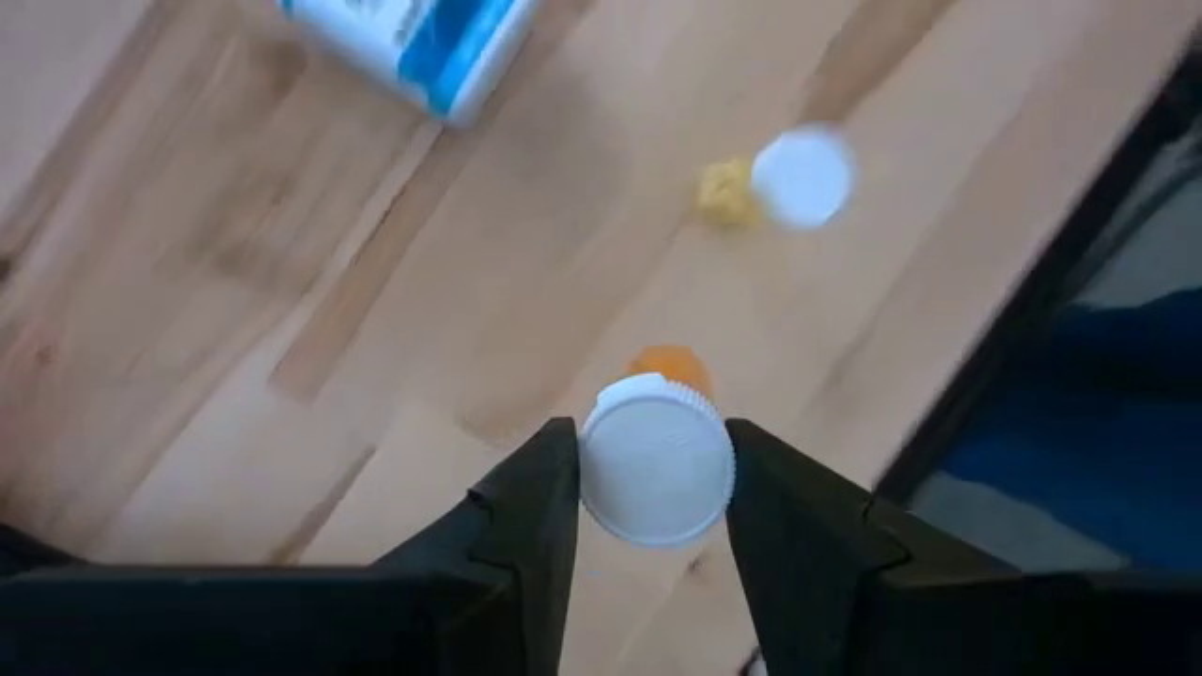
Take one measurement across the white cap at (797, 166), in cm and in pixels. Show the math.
Actual size ≈ 2.6 cm
Edge pixels: (776, 139), (834, 212)
Size in the image = √((834 − 776)² + (212 − 139)²) = 93 px
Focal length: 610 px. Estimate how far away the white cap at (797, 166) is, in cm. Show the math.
Distance from the camera = focal length × actual size / size in the image = 610 × 2.6 / 93 = 17.1 cm
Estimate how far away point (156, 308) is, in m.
0.194
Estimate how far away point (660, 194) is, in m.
0.224
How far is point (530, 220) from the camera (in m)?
0.215
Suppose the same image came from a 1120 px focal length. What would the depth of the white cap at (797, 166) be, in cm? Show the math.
Distance from the camera = focal length × actual size / size in the image = 1120 × 2.6 / 93 = 31.3 cm
